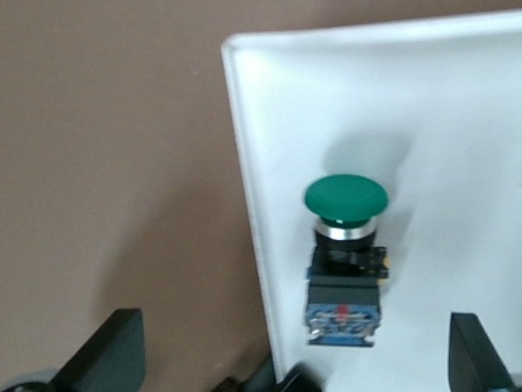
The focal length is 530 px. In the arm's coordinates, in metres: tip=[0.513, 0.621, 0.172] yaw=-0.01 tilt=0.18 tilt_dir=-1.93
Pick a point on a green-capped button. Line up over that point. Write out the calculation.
Green-capped button: pixel (346, 200)
Going straight down, the gripper lands at: (319, 224)
Error right in the image ~ 0.012 m
Error up in the image ~ 0.009 m
Image right, in the arm's axes = (cos(yaw), sin(yaw)) = (cos(-0.01), sin(-0.01)) = (1.000, -0.010)
Image up, in the arm's axes = (-sin(yaw), cos(yaw)) = (0.010, 1.000)
Move = error right * image right + error up * image up = 0.012 * (1.000, -0.010) + 0.009 * (0.010, 1.000) = (0.012, 0.009) m
New position = tip + move = (0.513, 0.621) + (0.012, 0.009) = (0.525, 0.630) m
Distance to move = sqrt(0.012**2 + 0.009**2) = 0.015 m
Lined up already (within 0.02 m)? 0.015 < 0.02, so yes
